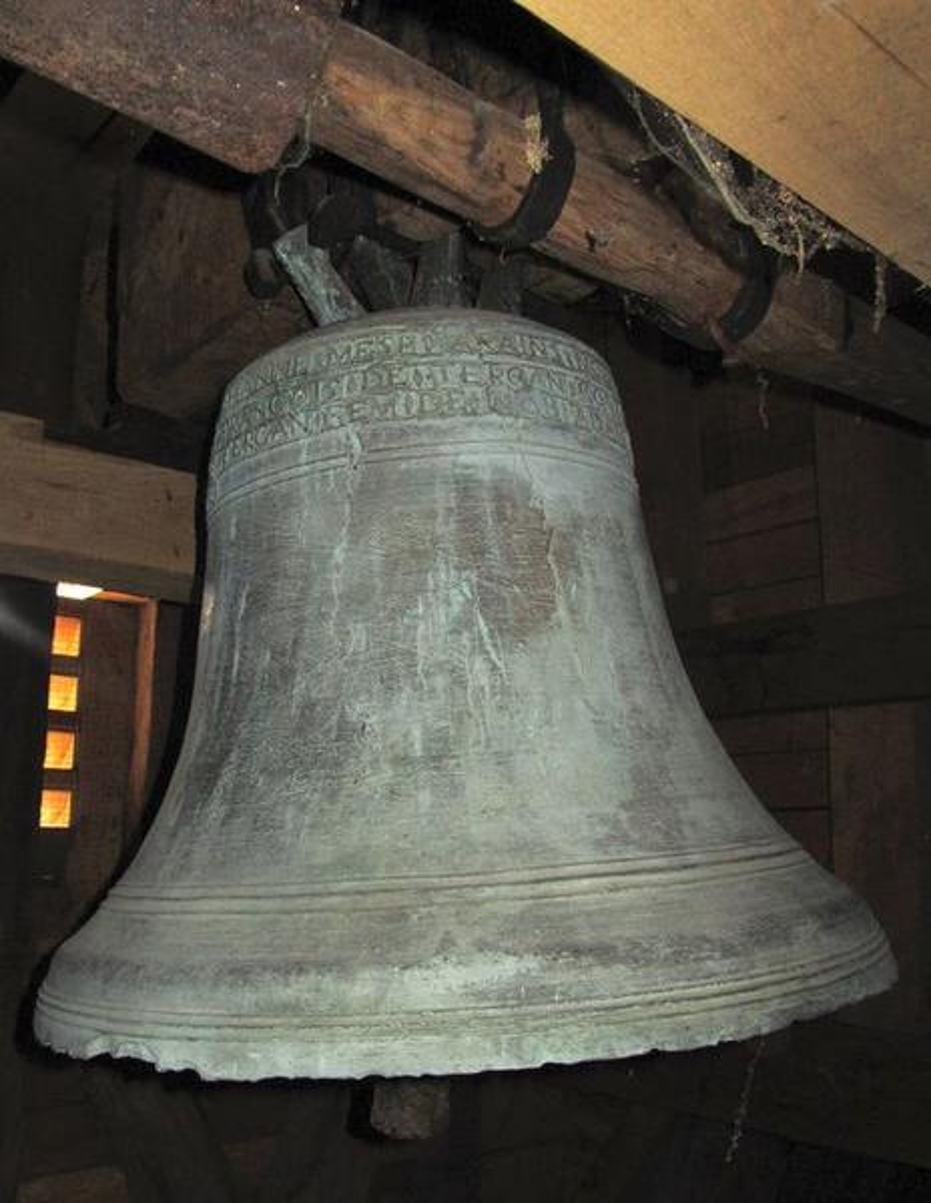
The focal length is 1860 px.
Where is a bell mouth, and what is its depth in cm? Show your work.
Location: (464, 983)
Edge pixels: (37, 1007), (885, 947)
Size in pixels = √((885 − 37)² + (1007 − 947)²) = 850 px
Real size ≈ 84.2 cm
Depth = focal length × real size / size in pixels = 1860 × 84.2 / 850 = 184.2 cm
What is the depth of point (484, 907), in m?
1.860
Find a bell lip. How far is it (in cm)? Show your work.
Location: (468, 1047)
Edge pixels: (41, 1041), (895, 975)
Size in pixels = √((895 − 41)² + (1041 − 975)²) = 857 px
Real size ≈ 82.9 cm
Depth = focal length × real size / size in pixels = 1860 × 82.9 / 857 = 179.9 cm
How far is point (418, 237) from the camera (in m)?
2.375
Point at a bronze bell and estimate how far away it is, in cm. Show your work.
Location: (446, 748)
Edge pixels: (392, 315), (482, 1067)
Size in pixels = √((482 − 392)² + (1067 − 315)²) = 757 px
Real size ≈ 83.3 cm
Depth = focal length × real size / size in pixels = 1860 × 83.3 / 757 = 204.7 cm
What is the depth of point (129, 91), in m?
1.853
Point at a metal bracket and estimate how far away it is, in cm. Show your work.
Location: (540, 183)
Edge pixels: (516, 249), (560, 93)
Size in pixels = √((560 − 516)² + (249 − 93)²) = 162 px
Real size ≈ 19.0 cm
Depth = focal length × real size / size in pixels = 1860 × 19.0 / 162 = 218.1 cm
